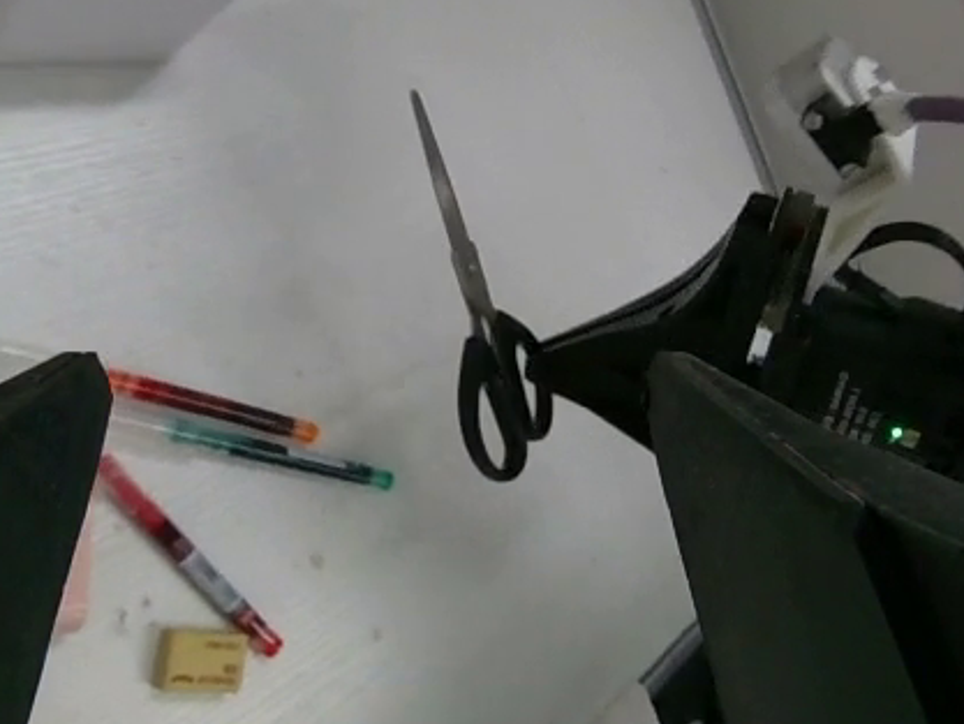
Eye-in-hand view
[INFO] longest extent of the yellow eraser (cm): 3.4
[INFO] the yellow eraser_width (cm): 2.3
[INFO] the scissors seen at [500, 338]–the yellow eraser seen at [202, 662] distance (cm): 17.2
